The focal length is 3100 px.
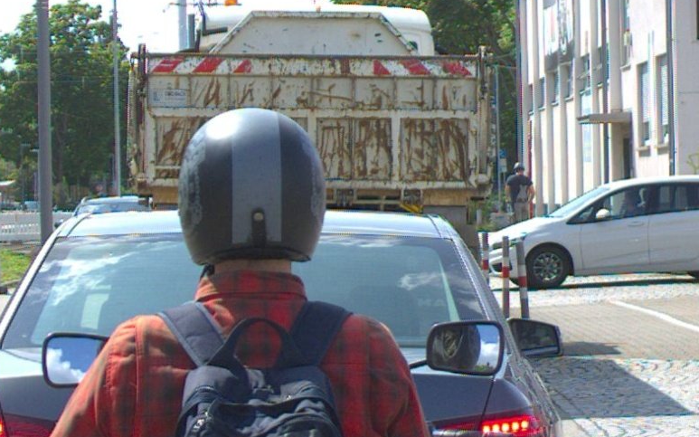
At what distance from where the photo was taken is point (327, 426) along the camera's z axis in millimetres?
4709

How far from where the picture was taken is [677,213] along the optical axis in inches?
1825

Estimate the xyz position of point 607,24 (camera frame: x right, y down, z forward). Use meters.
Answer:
(5.66, -4.22, 68.02)

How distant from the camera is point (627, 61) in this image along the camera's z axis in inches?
2438

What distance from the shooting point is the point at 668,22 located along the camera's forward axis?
180 ft

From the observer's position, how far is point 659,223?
1823 inches

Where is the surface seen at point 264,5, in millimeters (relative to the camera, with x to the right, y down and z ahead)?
(-775, -1918, 28236)

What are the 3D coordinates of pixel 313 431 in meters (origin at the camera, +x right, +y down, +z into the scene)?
(-0.05, 0.32, 4.64)

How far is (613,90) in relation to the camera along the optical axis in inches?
2672

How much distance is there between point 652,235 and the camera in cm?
4623

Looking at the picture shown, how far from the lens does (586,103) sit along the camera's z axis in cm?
7226

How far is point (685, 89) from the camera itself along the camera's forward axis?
5265 cm
